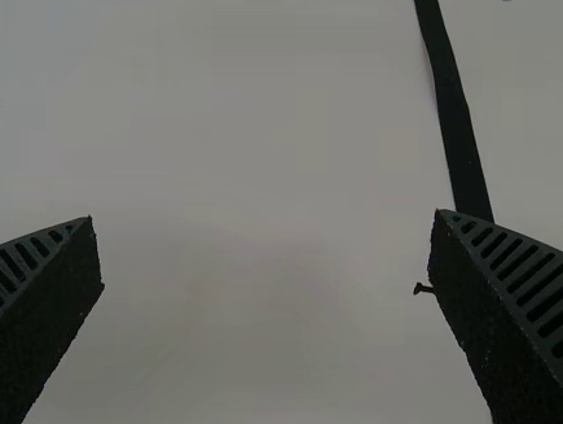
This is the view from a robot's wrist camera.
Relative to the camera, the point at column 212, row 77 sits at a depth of 0.436 m.
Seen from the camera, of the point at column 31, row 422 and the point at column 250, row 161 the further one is the point at column 250, row 161.
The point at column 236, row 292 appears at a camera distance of 0.304 m.
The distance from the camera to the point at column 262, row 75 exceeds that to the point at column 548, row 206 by 0.094 m.
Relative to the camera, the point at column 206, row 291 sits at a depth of 0.305 m.
